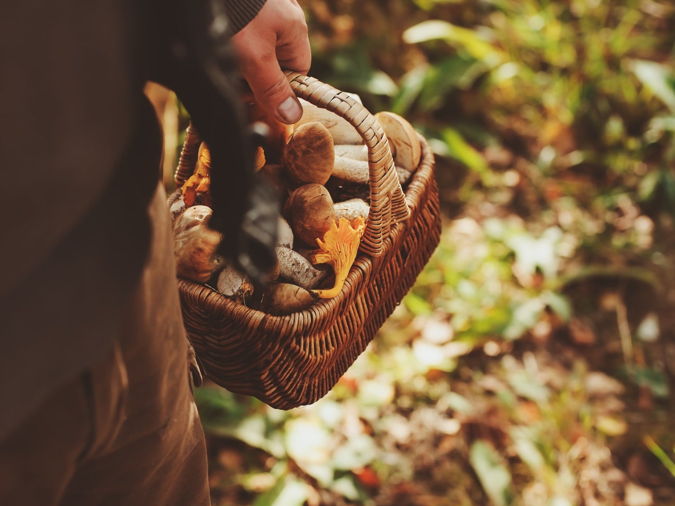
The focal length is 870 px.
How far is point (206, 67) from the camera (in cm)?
52.3
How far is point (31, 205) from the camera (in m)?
0.482
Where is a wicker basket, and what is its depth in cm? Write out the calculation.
Pixel: (328, 322)
Edge pixels: (239, 391), (420, 136)
Span in the image = sqrt((420 - 239)^2 + (391 - 136)^2) = 313 px
Real span: about 28.8 cm
Distance from the camera = focal length * real span / span in the image = 870 * 28.8 / 313 = 80.1 cm
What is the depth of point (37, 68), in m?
0.471
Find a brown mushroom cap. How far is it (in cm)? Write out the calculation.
Pixel: (309, 155)
Edge pixels: (306, 183), (313, 123)
Span in the image = sqrt((313 - 306)^2 + (183 - 123)^2) = 60 px
Real span: about 5.7 cm
Distance from the camera = focal length * real span / span in the image = 870 * 5.7 / 60 = 82.7 cm
